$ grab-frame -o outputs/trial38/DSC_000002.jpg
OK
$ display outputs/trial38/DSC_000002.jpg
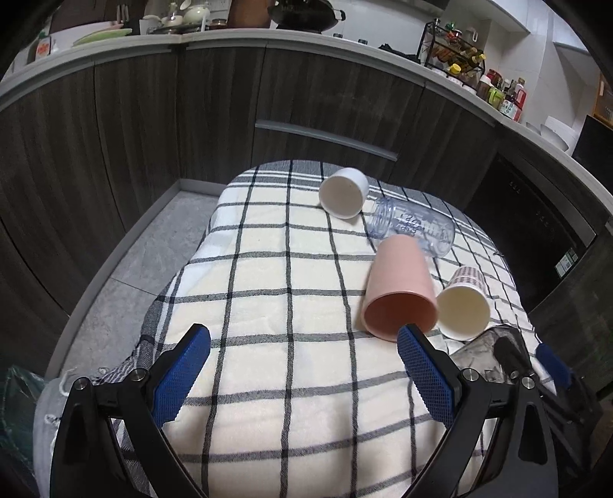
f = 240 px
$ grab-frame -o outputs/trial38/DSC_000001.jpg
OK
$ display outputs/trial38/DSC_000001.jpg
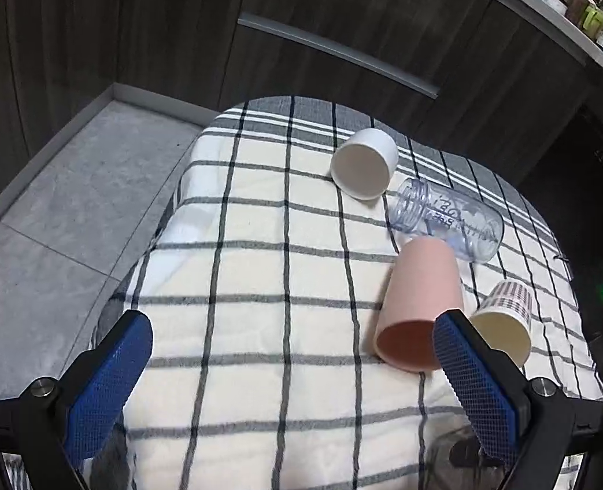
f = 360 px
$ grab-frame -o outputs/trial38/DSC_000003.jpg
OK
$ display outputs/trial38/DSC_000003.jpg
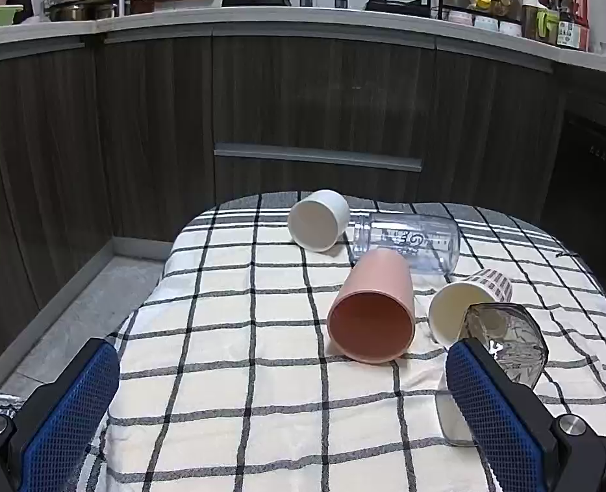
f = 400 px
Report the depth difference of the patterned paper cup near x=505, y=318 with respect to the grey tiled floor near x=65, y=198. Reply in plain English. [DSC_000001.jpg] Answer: I'd say -533 millimetres.
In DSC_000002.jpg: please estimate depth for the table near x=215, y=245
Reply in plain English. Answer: Close to 270 millimetres.
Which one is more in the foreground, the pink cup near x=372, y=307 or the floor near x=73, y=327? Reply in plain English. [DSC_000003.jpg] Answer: The pink cup, by the look of it.
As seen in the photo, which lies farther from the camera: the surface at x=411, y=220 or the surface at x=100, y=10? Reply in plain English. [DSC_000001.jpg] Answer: The surface at x=100, y=10, I'd say.
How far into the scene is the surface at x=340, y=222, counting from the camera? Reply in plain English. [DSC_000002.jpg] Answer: 349 millimetres from the camera.
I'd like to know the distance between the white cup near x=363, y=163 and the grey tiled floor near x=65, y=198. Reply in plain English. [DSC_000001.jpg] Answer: Approximately 837 millimetres.
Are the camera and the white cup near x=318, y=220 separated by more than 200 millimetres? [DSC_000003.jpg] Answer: yes
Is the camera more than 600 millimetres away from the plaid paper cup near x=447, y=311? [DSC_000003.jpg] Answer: no
